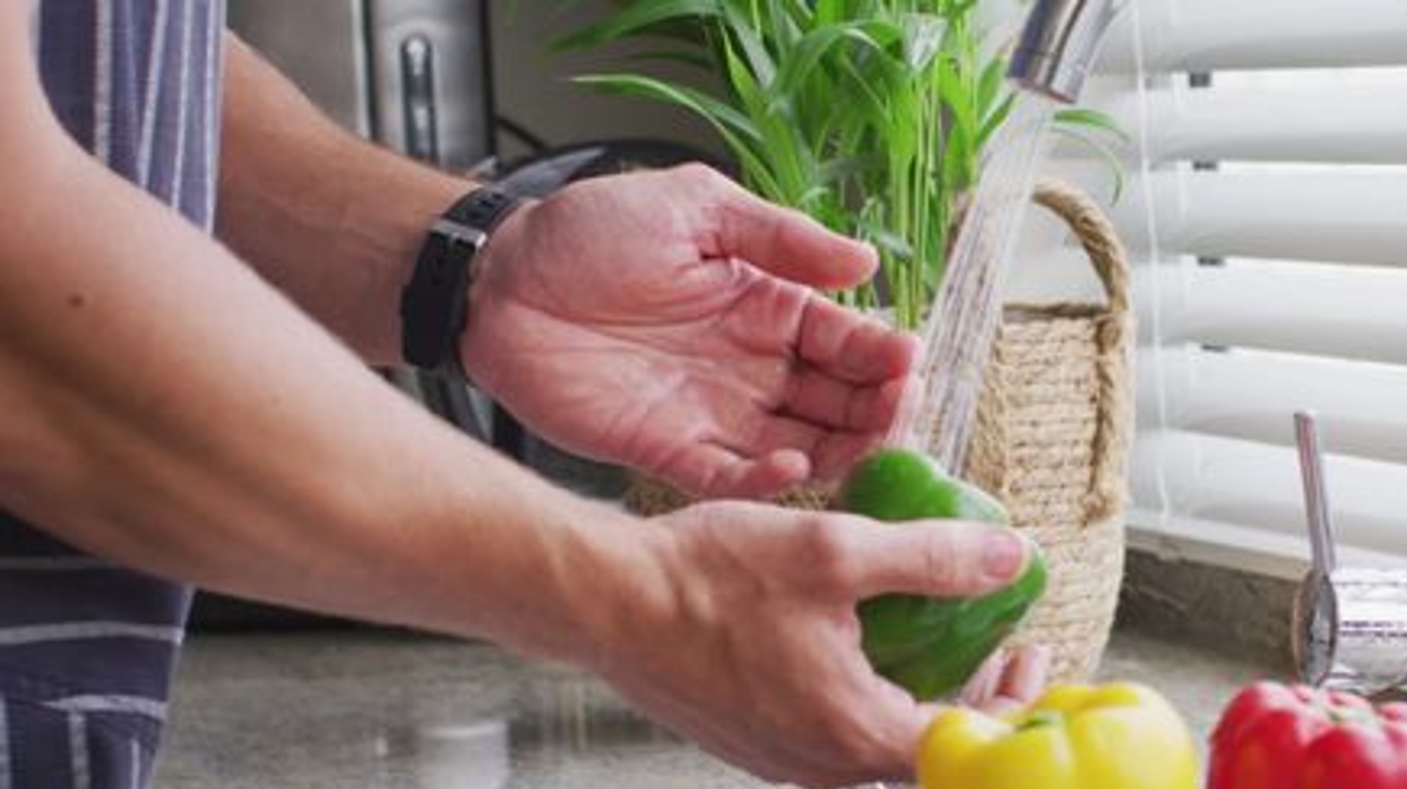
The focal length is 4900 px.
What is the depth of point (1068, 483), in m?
2.00
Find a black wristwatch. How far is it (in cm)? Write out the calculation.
Location: (447, 279)
Endpoints: (418, 367), (480, 189)
Size in pixels = √((480 − 418)² + (367 − 189)²) = 188 px
Actual size ≈ 6.9 cm
Depth = focal length × actual size ÷ size in pixels = 4900 × 6.9 ÷ 188 = 179.8 cm
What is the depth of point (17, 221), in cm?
144.0
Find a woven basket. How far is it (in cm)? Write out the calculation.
Location: (1052, 441)
Endpoints: (1026, 641), (1078, 195)
Size in pixels = √((1078 − 1026)² + (641 − 195)²) = 449 px
Actual size ≈ 18.3 cm
Depth = focal length × actual size ÷ size in pixels = 4900 × 18.3 ÷ 449 = 199.7 cm
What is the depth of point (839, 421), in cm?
181.1
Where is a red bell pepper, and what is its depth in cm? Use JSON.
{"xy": [1324, 784], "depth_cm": 147.3}
